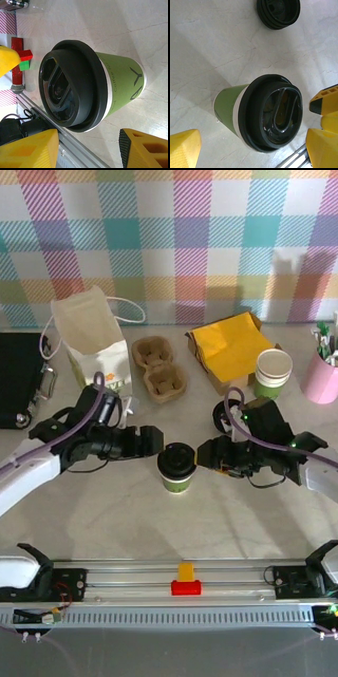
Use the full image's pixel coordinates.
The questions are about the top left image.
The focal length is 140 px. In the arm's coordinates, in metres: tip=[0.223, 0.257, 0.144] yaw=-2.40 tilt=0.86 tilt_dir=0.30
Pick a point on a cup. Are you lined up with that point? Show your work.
Cup: pixel (119, 87)
Going straight down, the gripper lands at: (161, 101)
Error right in the image ≈ -0.005 m
Error up in the image ≈ 0.028 m
Image right, in the arm's axes = (cos(yaw), sin(yaw)) = (cos(-2.40), sin(-2.40)) = (-0.737, -0.675)
Image up, in the arm's axes = (-sin(yaw), cos(yaw)) = (0.675, -0.737)
Move = error right * image right + error up * image up = -0.005 * (-0.737, -0.675) + 0.028 * (0.675, -0.737) = (0.023, -0.017) m
New position = tip + move = (0.223, 0.257) + (0.023, -0.017) = (0.246, 0.240) m
Distance to move = sqrt(0.023^2 + (-0.017)^2) = 0.029 m
Lined up (within 0.02 m)? 0.029 >= 0.02, so no
